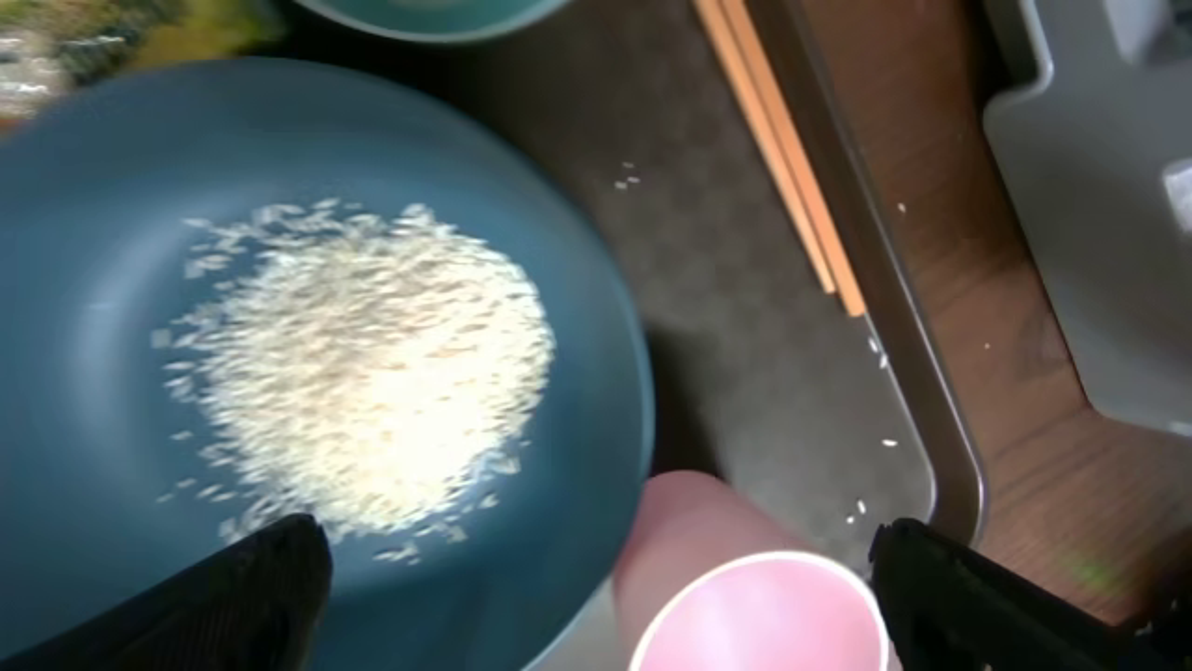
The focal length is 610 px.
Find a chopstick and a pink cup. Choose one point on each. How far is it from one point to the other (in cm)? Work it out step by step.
Chopstick: at (792, 168), depth ≈ 22.7 cm
Pink cup: at (734, 602), depth ≈ 21.5 cm
Difference in the image plane ≈ 16.0 cm
Depth difference = 22.7 - 21.5 = 1.2 cm
Straight-line distance = √(difference in the image plane² + depth difference²) = √(16.0² + 1.2²) = 16.0 cm
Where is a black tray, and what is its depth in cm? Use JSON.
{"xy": [598, 90], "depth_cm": 21.2}
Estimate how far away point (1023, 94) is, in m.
0.22
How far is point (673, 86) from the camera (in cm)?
21.6
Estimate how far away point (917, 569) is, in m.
0.09
